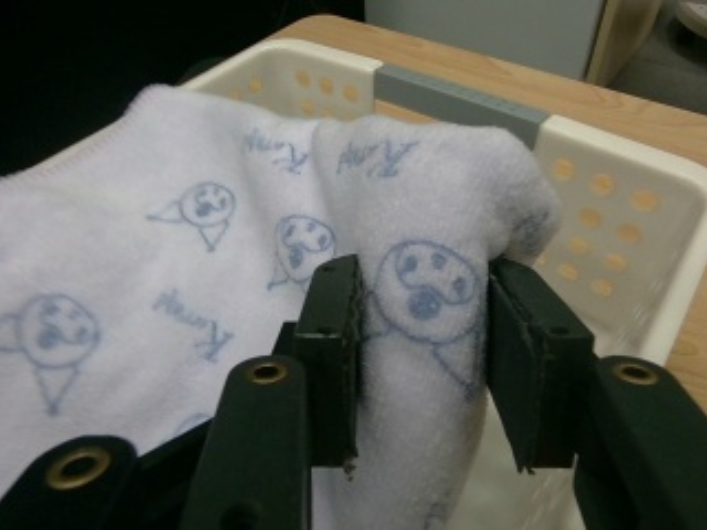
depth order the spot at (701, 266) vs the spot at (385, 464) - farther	The spot at (701, 266).
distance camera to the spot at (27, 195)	13.7 centimetres.
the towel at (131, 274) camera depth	12.7 centimetres.
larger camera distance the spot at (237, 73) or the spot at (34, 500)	The spot at (237, 73).
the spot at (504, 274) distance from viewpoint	9.1 centimetres.
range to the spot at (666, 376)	6.5 centimetres.
